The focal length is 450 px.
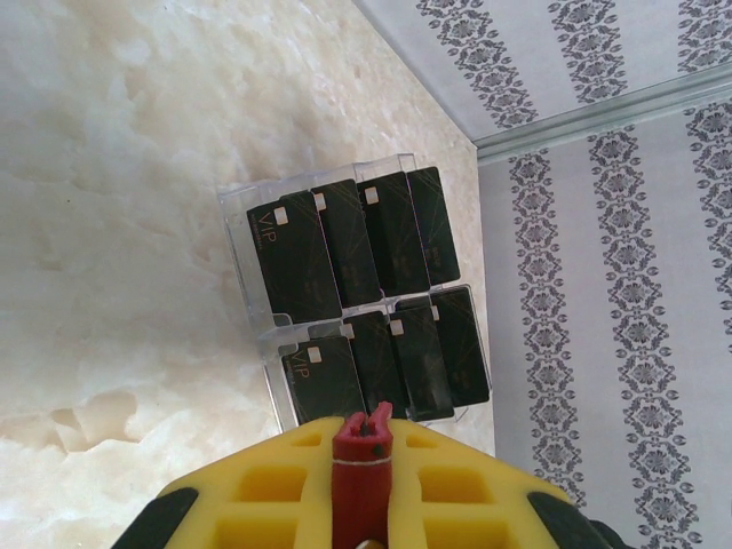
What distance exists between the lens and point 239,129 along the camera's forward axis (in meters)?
0.321

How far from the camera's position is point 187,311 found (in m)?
0.266

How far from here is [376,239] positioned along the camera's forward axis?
319 mm

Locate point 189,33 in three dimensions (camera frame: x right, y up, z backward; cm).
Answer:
(-11.2, 16.1, -29.4)

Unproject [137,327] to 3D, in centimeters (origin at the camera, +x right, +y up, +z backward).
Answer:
(-11.8, -2.6, -24.0)

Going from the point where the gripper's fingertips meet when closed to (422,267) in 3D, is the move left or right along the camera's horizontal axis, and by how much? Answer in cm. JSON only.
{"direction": "right", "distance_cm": 4.4}

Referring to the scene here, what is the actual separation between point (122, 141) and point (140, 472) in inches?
6.98

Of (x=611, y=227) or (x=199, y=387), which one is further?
(x=611, y=227)

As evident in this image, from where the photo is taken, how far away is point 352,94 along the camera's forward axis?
459 millimetres

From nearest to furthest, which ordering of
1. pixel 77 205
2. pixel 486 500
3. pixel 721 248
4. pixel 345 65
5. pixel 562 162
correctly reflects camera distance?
pixel 486 500
pixel 77 205
pixel 345 65
pixel 721 248
pixel 562 162

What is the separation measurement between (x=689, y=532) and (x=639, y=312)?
289mm

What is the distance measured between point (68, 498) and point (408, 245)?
23.6 centimetres

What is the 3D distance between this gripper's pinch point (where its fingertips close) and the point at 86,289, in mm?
187

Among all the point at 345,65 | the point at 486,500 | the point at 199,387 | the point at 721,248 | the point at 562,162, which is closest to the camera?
the point at 486,500

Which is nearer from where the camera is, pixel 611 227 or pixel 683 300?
pixel 683 300

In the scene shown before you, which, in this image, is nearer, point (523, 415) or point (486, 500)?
point (486, 500)

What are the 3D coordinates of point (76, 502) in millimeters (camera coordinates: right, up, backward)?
(-130, -103, -204)

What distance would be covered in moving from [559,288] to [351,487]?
2.437 ft

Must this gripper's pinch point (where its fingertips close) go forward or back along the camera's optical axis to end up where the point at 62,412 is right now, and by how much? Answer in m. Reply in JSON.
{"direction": "forward", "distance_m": 0.110}

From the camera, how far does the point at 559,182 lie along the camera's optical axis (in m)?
0.767

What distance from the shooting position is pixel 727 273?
23.95 inches

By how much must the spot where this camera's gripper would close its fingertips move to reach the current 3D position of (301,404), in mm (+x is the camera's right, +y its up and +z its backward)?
(-41, -55, -225)

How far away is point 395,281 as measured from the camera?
0.320 metres

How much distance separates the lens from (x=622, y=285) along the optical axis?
0.679m

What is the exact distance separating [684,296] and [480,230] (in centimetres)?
30.2

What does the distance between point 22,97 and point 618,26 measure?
661 mm

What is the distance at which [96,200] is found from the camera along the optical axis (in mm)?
230
